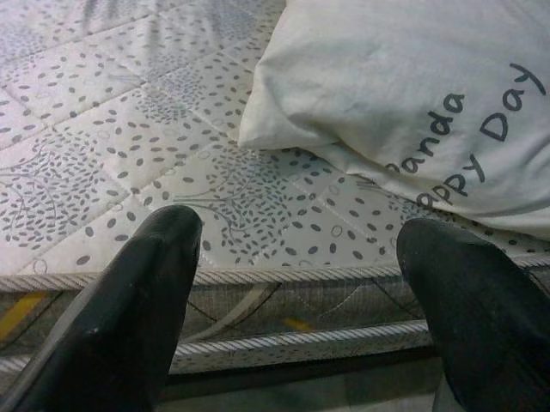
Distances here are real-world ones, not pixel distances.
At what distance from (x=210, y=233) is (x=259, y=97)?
0.12 metres

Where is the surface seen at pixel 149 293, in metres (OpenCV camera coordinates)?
(-0.025, 0.017, 0.066)

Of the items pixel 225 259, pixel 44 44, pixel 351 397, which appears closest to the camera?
pixel 225 259

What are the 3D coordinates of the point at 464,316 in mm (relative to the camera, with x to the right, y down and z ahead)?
(38, 23, 71)

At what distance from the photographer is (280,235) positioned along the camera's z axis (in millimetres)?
275

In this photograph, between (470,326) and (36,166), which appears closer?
(470,326)

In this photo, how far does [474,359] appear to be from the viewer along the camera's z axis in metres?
0.07

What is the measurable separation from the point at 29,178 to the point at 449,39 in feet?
1.09

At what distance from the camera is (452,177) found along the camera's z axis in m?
0.29

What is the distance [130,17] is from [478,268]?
0.47 metres

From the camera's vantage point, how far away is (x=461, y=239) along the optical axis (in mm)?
82

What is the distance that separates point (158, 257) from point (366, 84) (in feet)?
0.78

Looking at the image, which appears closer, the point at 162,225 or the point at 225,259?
the point at 162,225

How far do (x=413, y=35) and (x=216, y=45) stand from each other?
23.8 cm

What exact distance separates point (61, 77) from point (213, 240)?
0.23m

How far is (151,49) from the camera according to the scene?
1.261 ft

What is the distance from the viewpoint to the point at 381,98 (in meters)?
0.27

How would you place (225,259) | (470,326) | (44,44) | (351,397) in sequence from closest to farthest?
(470,326), (225,259), (44,44), (351,397)

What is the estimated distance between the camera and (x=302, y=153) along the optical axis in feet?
1.07

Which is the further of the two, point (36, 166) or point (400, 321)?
point (400, 321)

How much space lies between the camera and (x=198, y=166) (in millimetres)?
299

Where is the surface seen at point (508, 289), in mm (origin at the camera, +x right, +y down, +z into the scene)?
(42, 16, 64)

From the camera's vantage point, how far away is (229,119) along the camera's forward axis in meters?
0.34
